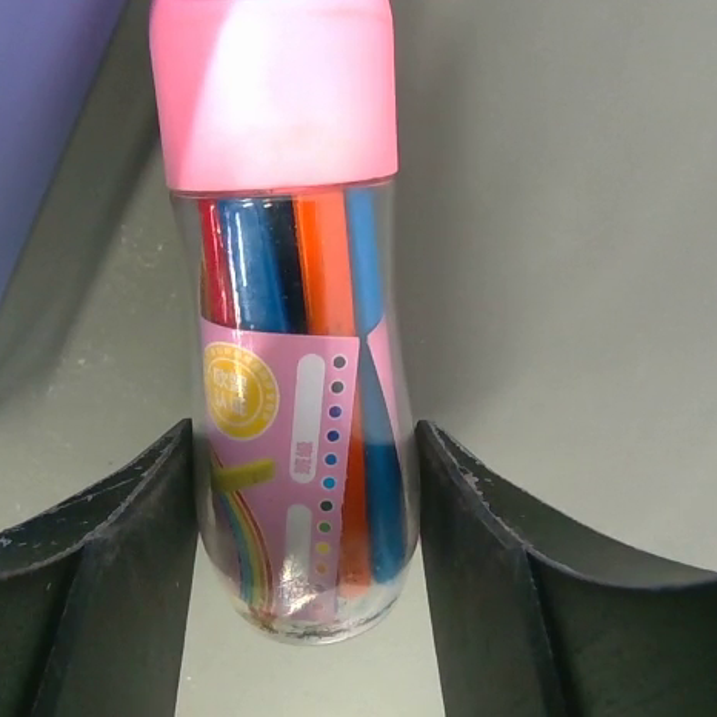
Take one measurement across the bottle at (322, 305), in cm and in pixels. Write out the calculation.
Real size ≈ 3.7 cm
Endpoints: (198, 313), (390, 302)
Apparent size = √((390 − 198)² + (313 − 302)²) = 192 px
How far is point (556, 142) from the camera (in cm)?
13.4
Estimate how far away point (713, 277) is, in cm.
14.7
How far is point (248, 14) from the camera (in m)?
0.09
